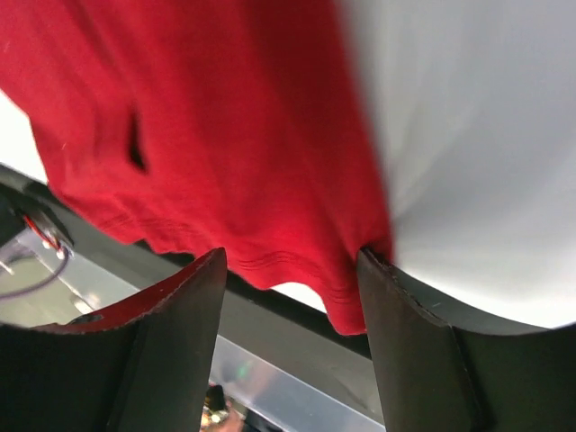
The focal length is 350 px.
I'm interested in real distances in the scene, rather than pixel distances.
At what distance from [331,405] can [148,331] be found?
0.313 metres

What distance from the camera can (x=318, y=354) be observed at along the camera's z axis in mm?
264

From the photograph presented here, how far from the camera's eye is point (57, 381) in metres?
0.048

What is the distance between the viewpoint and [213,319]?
12.9 centimetres

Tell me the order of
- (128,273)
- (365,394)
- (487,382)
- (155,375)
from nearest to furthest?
(487,382), (155,375), (365,394), (128,273)

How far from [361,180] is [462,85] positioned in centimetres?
4.3

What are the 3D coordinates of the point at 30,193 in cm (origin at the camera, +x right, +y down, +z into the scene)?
(-28.1, -2.5, 38.2)

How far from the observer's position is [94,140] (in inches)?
7.56

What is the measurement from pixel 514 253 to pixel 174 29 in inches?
5.58

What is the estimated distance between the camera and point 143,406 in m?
0.072

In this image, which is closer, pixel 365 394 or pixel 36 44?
pixel 36 44

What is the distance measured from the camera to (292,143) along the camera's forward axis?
4.93 inches

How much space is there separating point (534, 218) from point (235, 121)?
10.7 centimetres

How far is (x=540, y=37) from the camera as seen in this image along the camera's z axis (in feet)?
0.273

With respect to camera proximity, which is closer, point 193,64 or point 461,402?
point 461,402

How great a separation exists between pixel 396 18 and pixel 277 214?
0.084m

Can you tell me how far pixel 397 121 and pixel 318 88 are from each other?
29mm

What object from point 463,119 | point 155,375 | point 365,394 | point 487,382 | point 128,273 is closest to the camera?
point 487,382

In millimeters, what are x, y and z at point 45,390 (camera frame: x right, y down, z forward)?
(-32, 22, 46)

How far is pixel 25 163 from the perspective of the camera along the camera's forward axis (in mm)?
334

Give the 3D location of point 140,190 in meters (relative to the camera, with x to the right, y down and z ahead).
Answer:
(-0.084, -0.015, 0.201)

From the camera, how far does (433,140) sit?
0.378 ft

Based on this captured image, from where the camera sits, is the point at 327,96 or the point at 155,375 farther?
the point at 327,96
